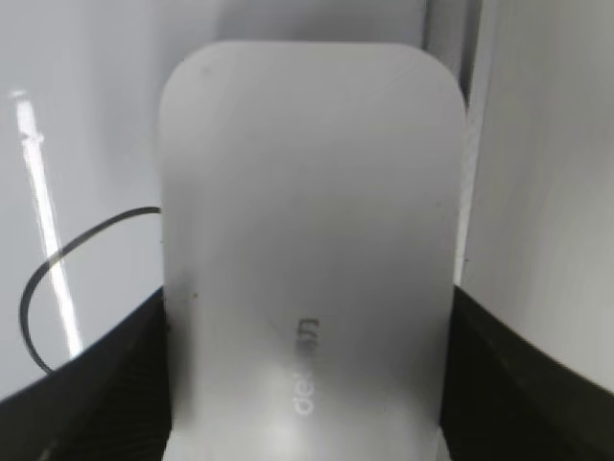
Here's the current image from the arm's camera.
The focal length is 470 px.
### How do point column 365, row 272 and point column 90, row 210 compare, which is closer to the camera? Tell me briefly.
Point column 365, row 272 is the nearer one.

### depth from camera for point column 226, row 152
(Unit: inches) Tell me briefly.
3.7 inches from the camera.

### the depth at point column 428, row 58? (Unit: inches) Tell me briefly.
The camera is 3.6 inches from point column 428, row 58.

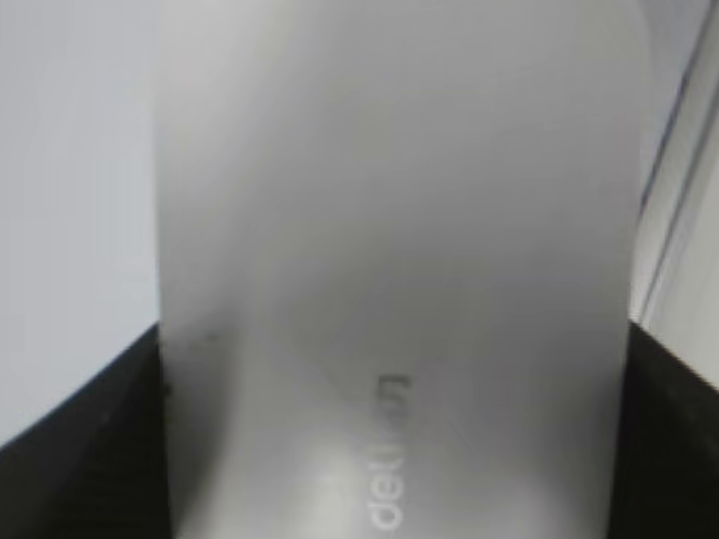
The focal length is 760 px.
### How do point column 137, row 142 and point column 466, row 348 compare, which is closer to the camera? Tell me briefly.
Point column 466, row 348 is the nearer one.

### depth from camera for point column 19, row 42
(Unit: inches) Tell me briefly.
9.6 inches from the camera.

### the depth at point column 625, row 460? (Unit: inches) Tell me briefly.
The camera is 3.9 inches from point column 625, row 460.

